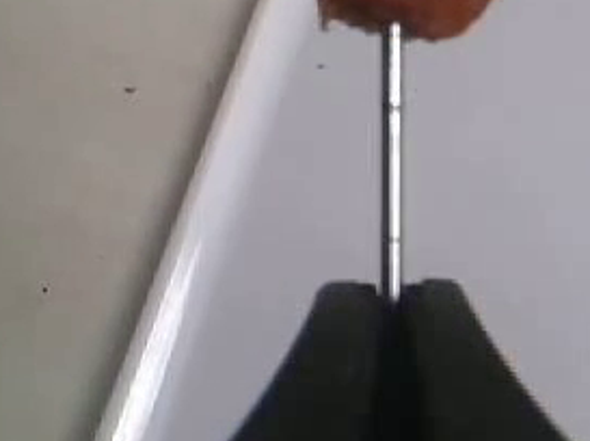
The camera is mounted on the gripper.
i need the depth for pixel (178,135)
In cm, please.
41.2 centimeters.

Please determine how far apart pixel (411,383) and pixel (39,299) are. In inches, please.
13.1 inches.

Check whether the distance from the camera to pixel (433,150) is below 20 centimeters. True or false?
False.

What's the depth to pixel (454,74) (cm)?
36.6 centimeters.

